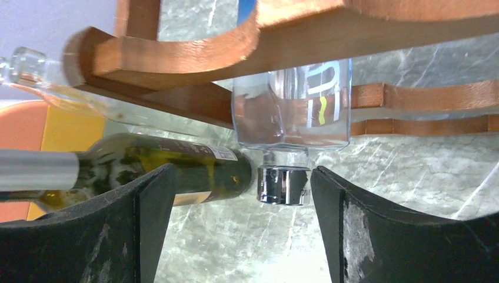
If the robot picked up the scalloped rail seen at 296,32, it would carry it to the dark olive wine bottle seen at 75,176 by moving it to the left in the frame.
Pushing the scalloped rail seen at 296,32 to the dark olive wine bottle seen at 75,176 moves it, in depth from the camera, farther
